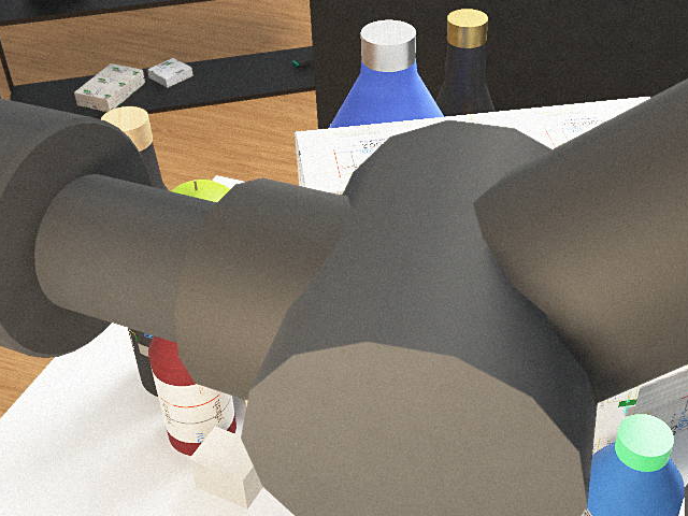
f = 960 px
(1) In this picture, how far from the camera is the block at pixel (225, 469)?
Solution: 64.6 cm from the camera.
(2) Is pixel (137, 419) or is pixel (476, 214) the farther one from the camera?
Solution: pixel (137, 419)
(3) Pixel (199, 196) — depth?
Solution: Depth: 81.8 cm.
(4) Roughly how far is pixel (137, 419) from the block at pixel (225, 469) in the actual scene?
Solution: That's roughly 11.1 cm.
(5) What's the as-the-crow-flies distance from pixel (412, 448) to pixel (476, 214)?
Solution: ~6.3 cm
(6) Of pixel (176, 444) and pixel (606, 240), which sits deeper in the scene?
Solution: That's pixel (176, 444).
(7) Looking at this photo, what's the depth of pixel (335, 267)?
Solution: 24.8 cm from the camera.
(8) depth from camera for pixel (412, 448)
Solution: Around 23.5 cm.
